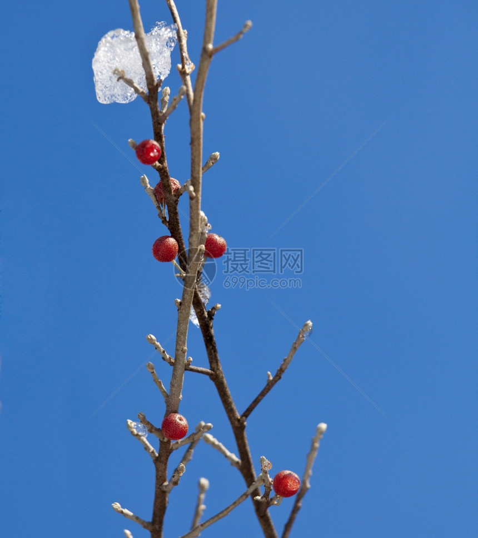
Estimate the camera's range to the clump of ice at [130, 61]. It's 21.7 centimeters away.
Sanity check: how long is the clump of ice at [130, 61] really? 2.9 centimeters or so.
